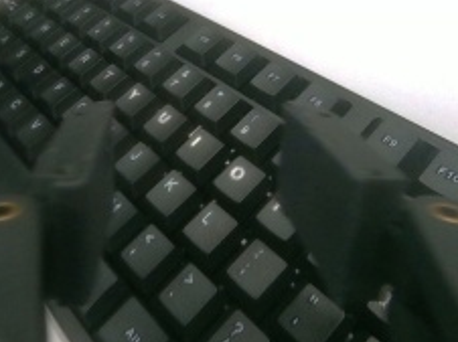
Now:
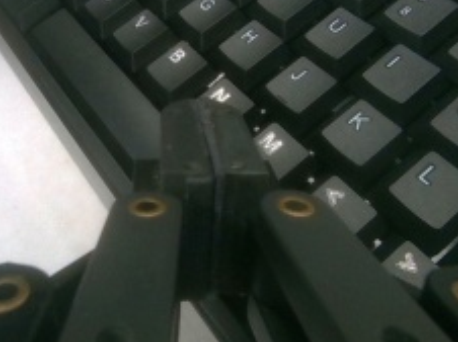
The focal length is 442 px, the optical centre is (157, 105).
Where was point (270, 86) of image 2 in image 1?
[117, 165]
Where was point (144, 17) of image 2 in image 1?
[38, 119]
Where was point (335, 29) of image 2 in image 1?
[162, 120]
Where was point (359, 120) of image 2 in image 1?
[171, 184]
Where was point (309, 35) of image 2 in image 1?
[146, 125]
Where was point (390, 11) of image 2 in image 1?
[198, 105]
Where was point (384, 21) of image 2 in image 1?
[194, 112]
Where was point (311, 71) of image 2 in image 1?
[144, 152]
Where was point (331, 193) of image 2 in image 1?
[148, 236]
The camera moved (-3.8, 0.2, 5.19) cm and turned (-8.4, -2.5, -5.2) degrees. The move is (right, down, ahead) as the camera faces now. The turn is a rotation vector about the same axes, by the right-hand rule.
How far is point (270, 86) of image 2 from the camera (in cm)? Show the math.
In image 1: (117, 165)
Lens distortion: small
Without the rotation = (117, 165) rotated by (8.4, 2.5, 5.2) degrees = (134, 97)
Parallax in x = 134 - 270 = -136 px
Pixels from centre = 134 - 157 = -23 px
Depth = (focal length * move right - pixels from centre * move ahead) / parallax = (442 * (-3.8) - (-23) * 5.19) / (-136) = (-1679.6 - (-119.37)) / (-136) = -1560.23 / (-136) = 11.5 cm
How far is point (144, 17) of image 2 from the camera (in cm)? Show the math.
In image 1: (38, 119)
Lens distortion: small
Without the rotation = (38, 119) rotated by (8.4, 2.5, 5.2) degrees = (60, 44)
Parallax in x = 60 - 144 = -84 px
Pixels from centre = 60 - 157 = -97 px
Depth = (focal length * move right - pixels from centre * move ahead) / parallax = (442 * (-3.8) - (-97) * 5.19) / (-84) = (-1679.6 - (-503.43)) / (-84) = -1176.17 / (-84) = 14.0 cm
